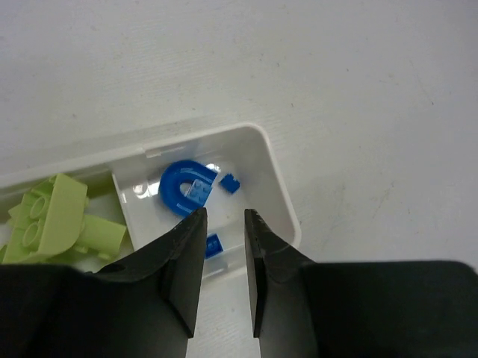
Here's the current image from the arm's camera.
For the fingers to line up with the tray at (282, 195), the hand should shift 3.5 cm right.
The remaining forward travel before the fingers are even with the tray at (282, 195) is 4.1 cm.
